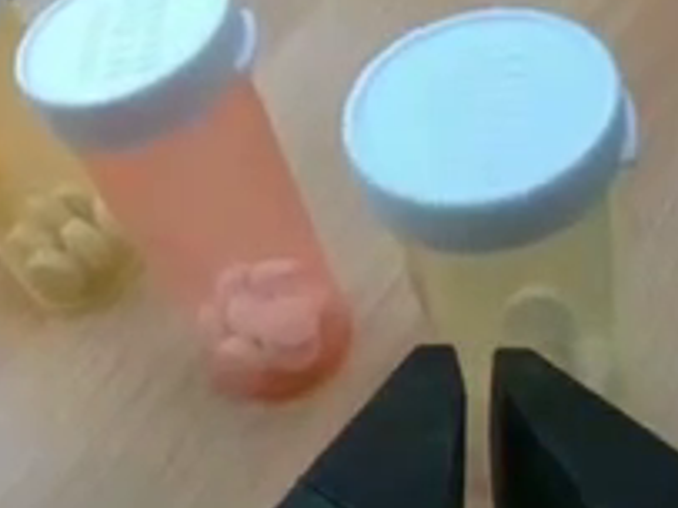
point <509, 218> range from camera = 3.7 inches
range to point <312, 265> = 6.0 inches
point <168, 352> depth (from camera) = 6.8 inches
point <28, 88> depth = 4.7 inches
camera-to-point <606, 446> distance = 3.2 inches
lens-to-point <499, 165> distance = 3.7 inches
